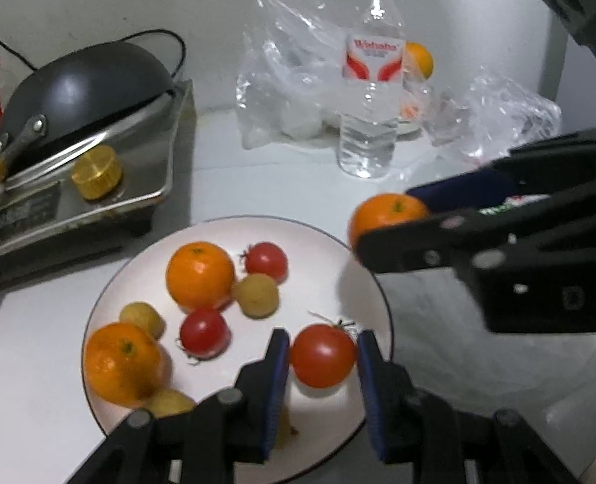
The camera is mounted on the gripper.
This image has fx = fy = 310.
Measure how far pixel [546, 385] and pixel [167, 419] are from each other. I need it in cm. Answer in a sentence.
Pixel [546, 385] and pixel [167, 419] are 21.1 cm apart.
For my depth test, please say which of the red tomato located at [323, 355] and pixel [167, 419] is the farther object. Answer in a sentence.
Of the red tomato located at [323, 355] and pixel [167, 419], the one farther from the camera is the red tomato located at [323, 355].
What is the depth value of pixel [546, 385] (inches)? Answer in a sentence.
Pixel [546, 385] appears at a camera distance of 5.2 in.
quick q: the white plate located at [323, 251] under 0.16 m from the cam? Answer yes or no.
No.
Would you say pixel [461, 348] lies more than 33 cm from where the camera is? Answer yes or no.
No.
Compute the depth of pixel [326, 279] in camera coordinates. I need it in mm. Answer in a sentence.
The camera is separated from pixel [326, 279] by 195 mm.
